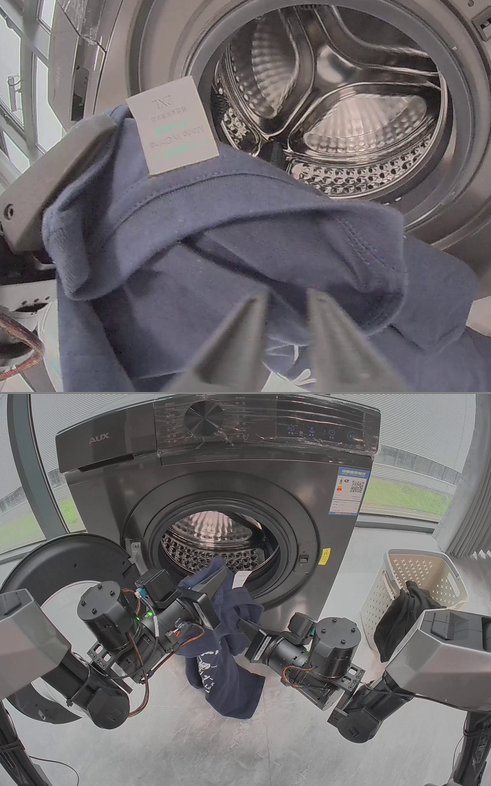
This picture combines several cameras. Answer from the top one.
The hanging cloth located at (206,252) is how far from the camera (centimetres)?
9.7 cm

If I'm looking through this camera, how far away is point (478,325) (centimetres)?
31.5 cm

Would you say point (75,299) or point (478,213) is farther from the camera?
point (478,213)

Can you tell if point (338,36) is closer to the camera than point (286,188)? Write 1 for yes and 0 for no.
0

